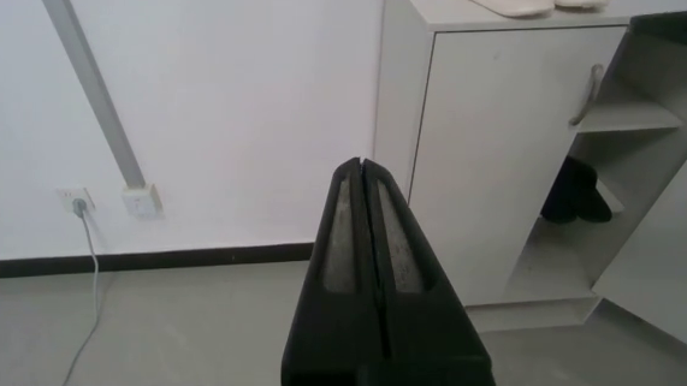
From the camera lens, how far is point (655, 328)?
34.00 inches

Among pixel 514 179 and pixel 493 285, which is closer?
pixel 514 179

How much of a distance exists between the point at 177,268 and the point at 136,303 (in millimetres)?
109

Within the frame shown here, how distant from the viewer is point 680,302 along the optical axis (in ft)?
2.229

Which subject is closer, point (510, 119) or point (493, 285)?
point (510, 119)

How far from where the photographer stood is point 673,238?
631 mm

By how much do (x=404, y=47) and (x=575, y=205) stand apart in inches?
16.54

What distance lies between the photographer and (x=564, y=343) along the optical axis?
2.723 feet

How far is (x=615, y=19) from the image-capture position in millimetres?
422

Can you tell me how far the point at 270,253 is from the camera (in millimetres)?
897

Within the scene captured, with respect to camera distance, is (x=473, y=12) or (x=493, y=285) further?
(x=493, y=285)

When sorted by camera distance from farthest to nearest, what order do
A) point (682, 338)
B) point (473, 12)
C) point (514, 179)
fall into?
1. point (682, 338)
2. point (514, 179)
3. point (473, 12)

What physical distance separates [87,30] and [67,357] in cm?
62.1

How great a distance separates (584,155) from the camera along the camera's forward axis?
2.535 feet

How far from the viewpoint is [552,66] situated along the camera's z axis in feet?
1.452

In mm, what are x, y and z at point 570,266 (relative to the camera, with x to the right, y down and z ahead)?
(455, 147, 807)

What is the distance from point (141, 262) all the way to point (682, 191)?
3.299 ft

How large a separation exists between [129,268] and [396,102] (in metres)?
0.717

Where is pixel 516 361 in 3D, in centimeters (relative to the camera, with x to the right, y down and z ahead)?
(34.4, 33.7, 80.0)

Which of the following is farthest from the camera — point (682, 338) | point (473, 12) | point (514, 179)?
point (682, 338)

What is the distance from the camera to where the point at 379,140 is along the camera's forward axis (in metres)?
0.685

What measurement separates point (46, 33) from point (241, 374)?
26.07 inches

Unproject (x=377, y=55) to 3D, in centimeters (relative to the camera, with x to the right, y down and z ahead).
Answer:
(5.3, -22.4, 64.4)
